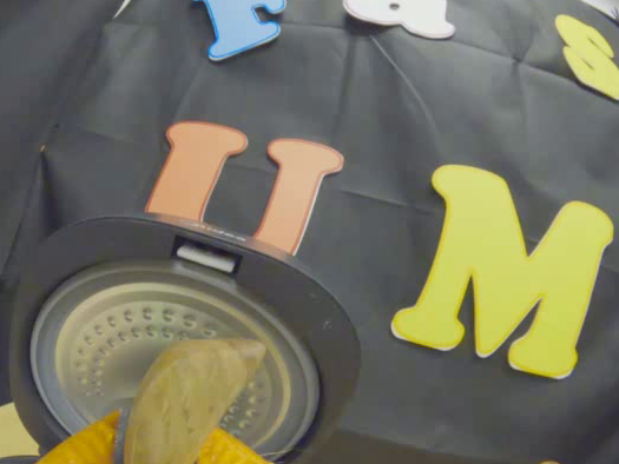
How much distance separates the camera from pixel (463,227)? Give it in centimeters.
Around 59 centimeters.
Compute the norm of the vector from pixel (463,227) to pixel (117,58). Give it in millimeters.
Around 797 millimeters.
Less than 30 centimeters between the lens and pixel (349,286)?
No.
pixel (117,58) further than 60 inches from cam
No.
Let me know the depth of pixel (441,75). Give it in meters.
Around 0.66 meters.
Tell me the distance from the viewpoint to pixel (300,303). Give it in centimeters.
Around 14 centimeters.
